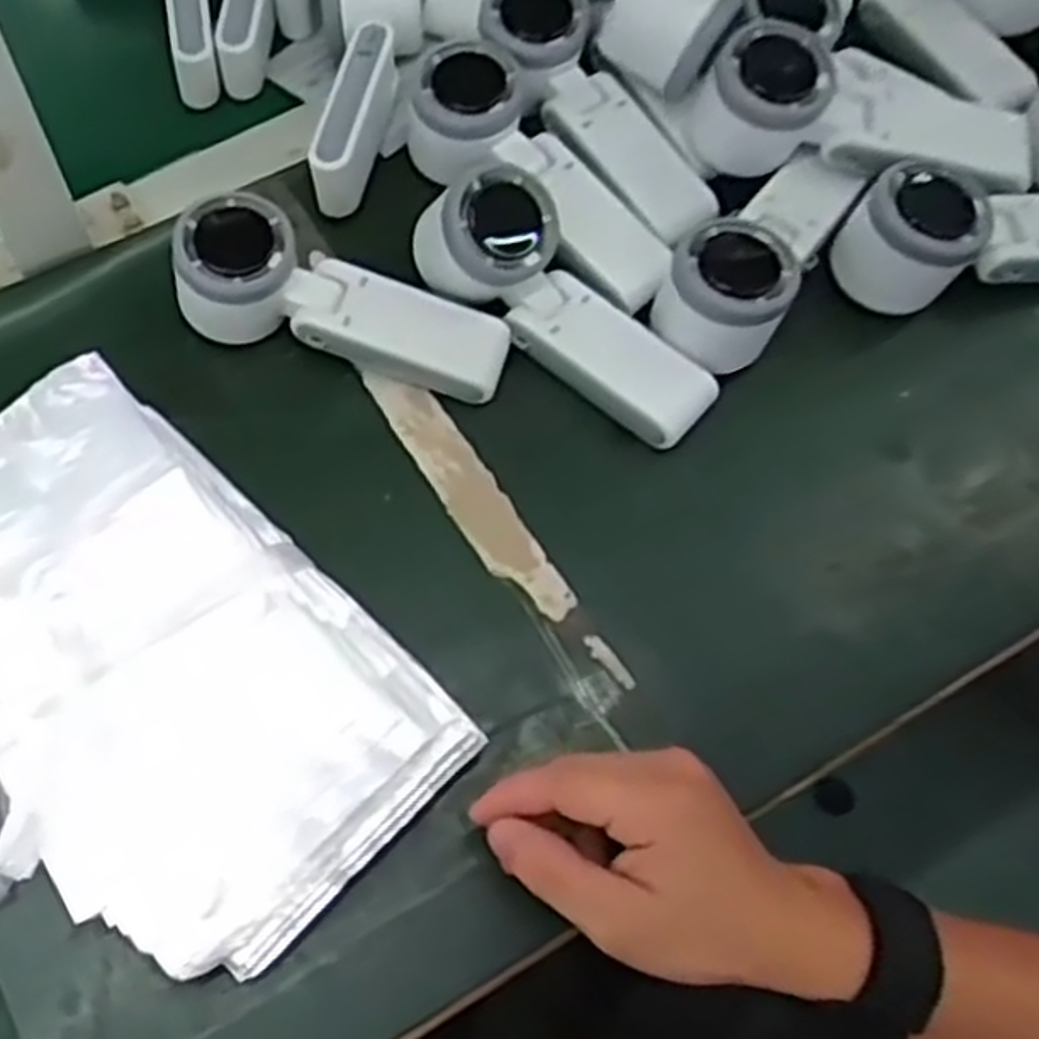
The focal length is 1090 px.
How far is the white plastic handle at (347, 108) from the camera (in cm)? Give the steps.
Edge pixels: (386, 23), (322, 214)
Actual size ~ 10.6 cm
Size in the image = sqrt((386 - 322)**2 + (214 - 23)**2) = 201 px
Distance from the camera = focal length * actual size / size in the image = 1090 * 10.6 / 201 = 57.5 cm
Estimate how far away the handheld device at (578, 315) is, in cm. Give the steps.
Edge pixels: (443, 191), (686, 435)
Actual size ~ 16.6 cm
Size in the image = sqrt((686 - 443)**2 + (435 - 191)**2) = 344 px
Distance from the camera = focal length * actual size / size in the image = 1090 * 16.6 / 344 = 52.6 cm
